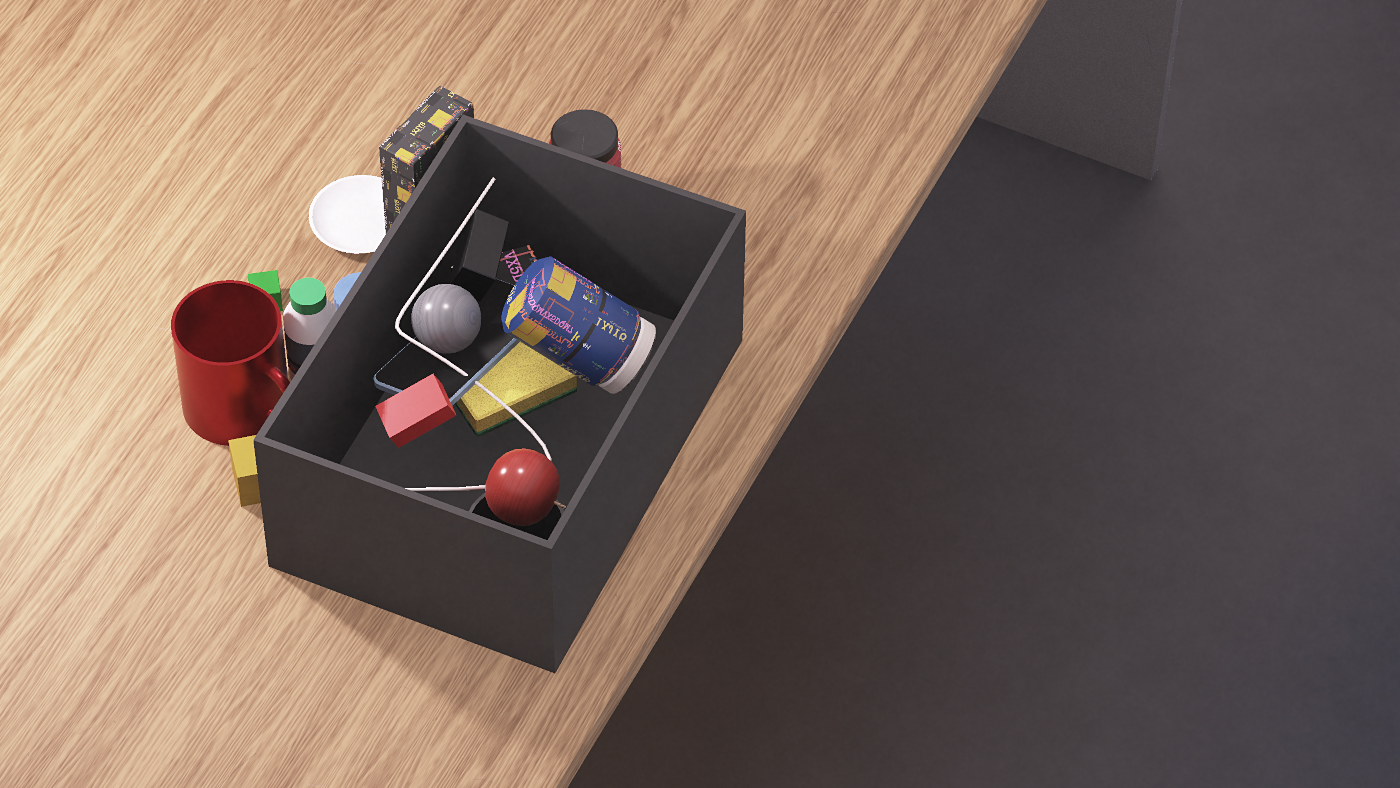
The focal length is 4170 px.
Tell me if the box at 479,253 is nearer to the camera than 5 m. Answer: Yep
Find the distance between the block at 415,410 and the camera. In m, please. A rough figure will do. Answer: Roughly 3.4 m
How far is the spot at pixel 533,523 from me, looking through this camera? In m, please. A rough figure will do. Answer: Roughly 3.3 m
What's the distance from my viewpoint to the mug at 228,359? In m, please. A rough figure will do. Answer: Roughly 3.6 m
